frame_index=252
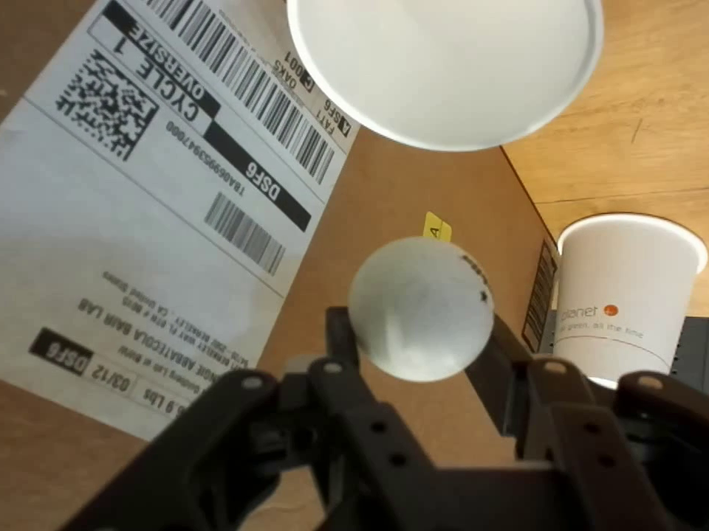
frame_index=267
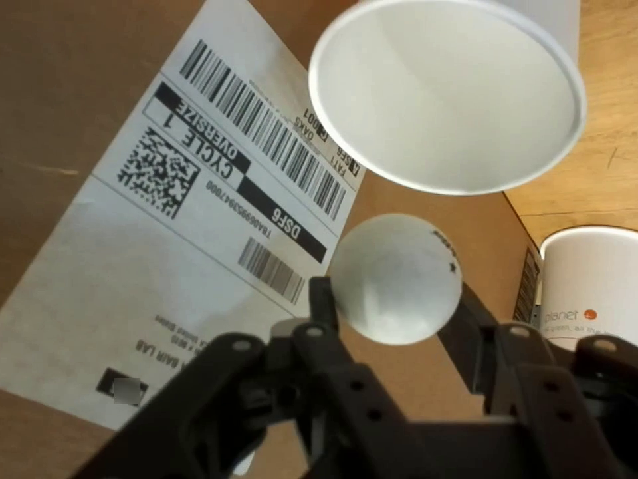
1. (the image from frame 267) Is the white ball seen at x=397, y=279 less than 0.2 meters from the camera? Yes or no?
yes
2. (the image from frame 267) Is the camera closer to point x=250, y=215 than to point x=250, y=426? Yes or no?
no
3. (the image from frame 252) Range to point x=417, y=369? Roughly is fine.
It's about 0.15 meters away.
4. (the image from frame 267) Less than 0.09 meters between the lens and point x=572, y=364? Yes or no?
no
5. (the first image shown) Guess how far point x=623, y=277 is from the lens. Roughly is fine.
It's 0.34 meters away.
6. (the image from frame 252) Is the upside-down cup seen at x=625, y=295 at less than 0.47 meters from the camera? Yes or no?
yes
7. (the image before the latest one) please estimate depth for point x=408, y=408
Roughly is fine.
Looks like 0.25 meters.
